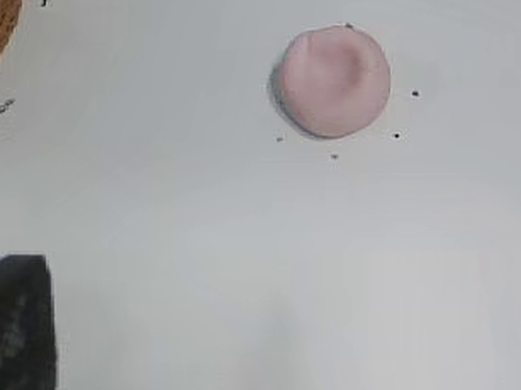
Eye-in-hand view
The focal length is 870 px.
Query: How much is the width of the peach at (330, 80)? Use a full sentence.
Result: A grasp on the peach at (330, 80) requires a jaw opening of about 6.9 cm.
